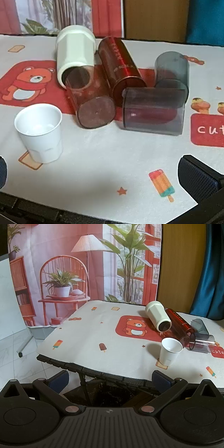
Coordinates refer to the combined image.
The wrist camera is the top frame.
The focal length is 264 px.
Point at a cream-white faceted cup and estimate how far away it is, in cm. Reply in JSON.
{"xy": [75, 54], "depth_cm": 47.0}
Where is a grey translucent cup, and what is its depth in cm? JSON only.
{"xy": [172, 69], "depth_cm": 43.5}
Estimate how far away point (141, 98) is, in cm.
36.9
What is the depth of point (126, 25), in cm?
87.1
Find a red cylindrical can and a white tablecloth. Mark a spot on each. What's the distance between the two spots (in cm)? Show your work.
Red cylindrical can: pixel (120, 69), depth: about 44.6 cm
White tablecloth: pixel (105, 167), depth: about 34.3 cm
Offset in the image plane: about 14.3 cm
Depth offset = 44.6 - 34.3 = 10.3 cm
Total distance = sqrt(offset in the image plane^2 + depth offset^2) = sqrt(14.3^2 + 10.3^2) = 17.6 cm
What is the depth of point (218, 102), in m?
0.435
